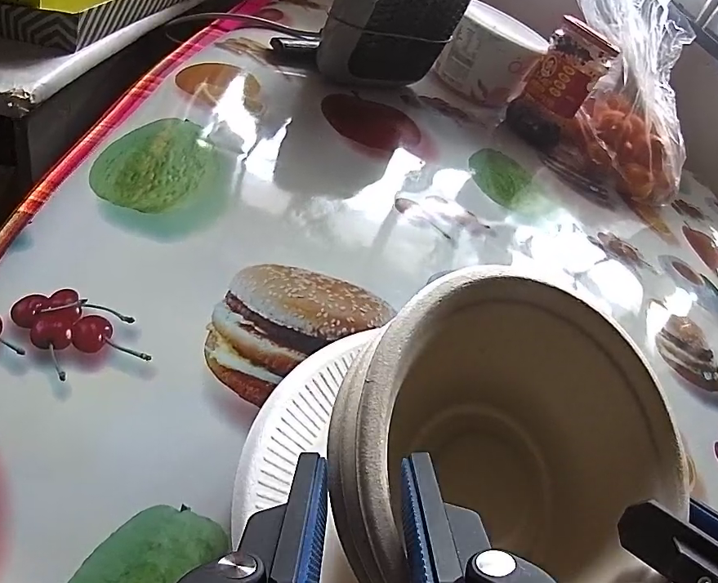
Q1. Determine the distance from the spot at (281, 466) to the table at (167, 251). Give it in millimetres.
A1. 126 mm

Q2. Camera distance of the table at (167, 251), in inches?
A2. 9.1 in

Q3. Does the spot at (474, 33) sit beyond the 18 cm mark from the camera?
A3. yes

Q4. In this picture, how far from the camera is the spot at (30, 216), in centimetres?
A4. 21.6 cm

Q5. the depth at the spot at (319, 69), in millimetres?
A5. 398 mm

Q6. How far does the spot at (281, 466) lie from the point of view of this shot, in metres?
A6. 0.157 m

